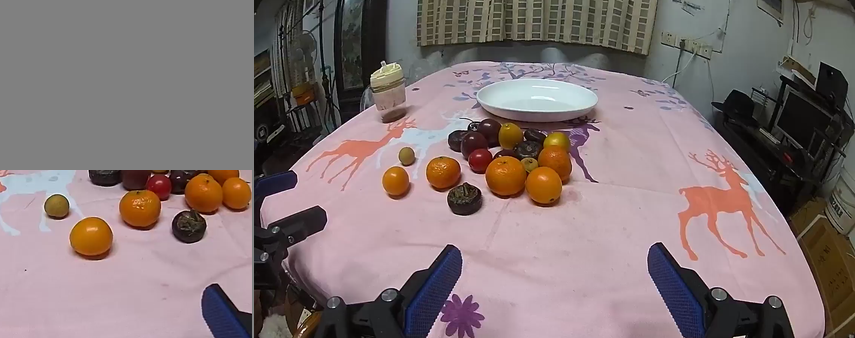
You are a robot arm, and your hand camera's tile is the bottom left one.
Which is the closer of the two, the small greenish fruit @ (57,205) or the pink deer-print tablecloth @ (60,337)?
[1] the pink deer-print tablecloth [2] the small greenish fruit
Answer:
[1] the pink deer-print tablecloth
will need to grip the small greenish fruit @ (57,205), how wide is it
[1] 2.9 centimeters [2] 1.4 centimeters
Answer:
[1] 2.9 centimeters
